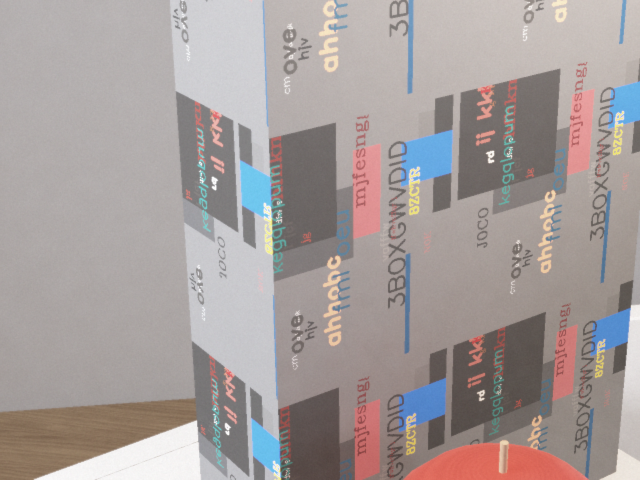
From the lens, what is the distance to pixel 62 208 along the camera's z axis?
3.03 metres

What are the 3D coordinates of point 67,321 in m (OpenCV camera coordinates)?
(-0.602, 0.194, 3.149)

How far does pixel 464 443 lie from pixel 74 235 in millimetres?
2663

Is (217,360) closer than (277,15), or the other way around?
(277,15)

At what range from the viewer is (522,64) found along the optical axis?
16.77 inches

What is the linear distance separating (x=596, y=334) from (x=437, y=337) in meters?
0.08

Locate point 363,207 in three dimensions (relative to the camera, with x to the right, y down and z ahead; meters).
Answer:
(0.013, -0.010, 0.408)

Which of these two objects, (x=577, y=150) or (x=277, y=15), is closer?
(x=277, y=15)

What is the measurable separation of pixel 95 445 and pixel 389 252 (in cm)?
276.2

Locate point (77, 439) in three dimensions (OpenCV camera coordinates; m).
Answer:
(-0.571, 0.470, 3.110)

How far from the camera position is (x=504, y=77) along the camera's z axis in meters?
0.42

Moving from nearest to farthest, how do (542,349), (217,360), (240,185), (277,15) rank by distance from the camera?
1. (277,15)
2. (240,185)
3. (217,360)
4. (542,349)

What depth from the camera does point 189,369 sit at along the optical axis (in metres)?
3.24

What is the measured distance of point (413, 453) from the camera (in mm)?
459

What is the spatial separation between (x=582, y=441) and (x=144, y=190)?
258.0 centimetres

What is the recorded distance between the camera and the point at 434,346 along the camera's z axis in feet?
1.47

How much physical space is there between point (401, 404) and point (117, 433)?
276.1 cm

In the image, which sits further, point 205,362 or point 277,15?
point 205,362

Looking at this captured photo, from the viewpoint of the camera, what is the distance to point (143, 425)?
316.2 centimetres

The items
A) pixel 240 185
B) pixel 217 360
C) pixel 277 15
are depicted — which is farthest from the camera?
pixel 217 360

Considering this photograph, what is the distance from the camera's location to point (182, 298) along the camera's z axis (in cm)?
315.8

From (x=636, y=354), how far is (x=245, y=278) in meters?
0.31

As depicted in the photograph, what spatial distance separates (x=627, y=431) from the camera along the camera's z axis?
0.68 meters
